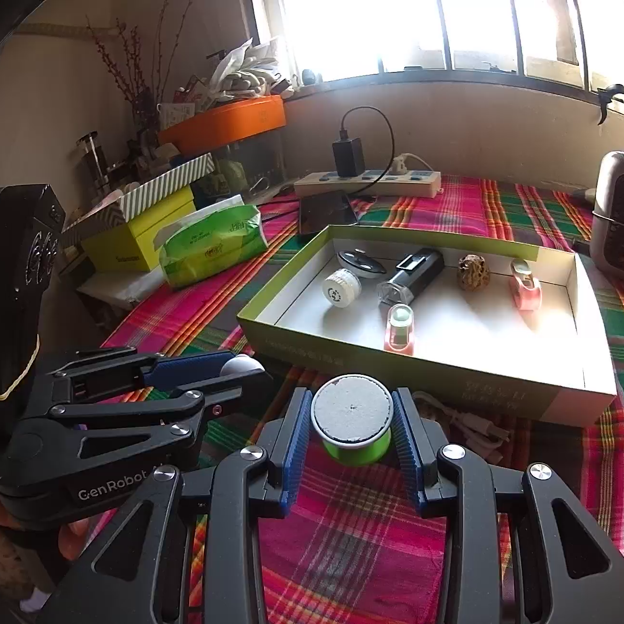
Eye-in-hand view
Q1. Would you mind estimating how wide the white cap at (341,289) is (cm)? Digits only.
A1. 3.0

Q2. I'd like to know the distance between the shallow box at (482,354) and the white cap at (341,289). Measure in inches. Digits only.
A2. 4.5

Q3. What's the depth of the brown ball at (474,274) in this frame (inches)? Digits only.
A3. 8.4

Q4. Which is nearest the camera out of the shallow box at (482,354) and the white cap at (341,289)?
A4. shallow box

